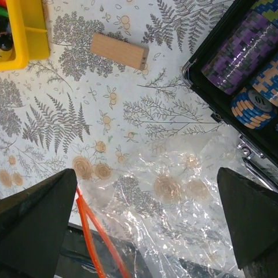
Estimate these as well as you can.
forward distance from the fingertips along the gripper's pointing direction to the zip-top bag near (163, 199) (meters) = 0.081
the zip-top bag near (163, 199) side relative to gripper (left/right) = right
